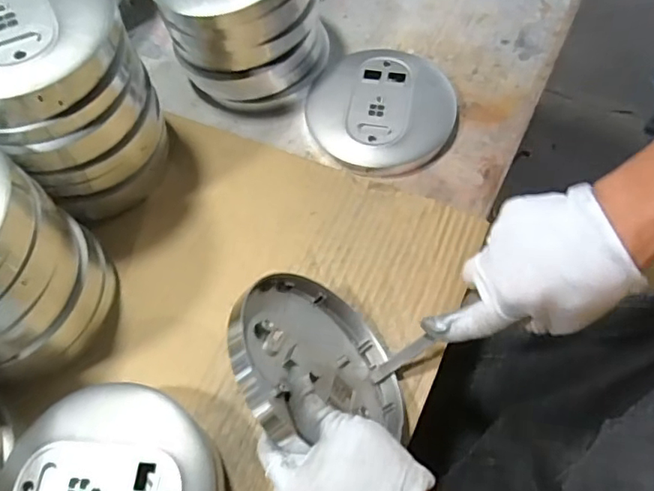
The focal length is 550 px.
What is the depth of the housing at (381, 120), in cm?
50.9
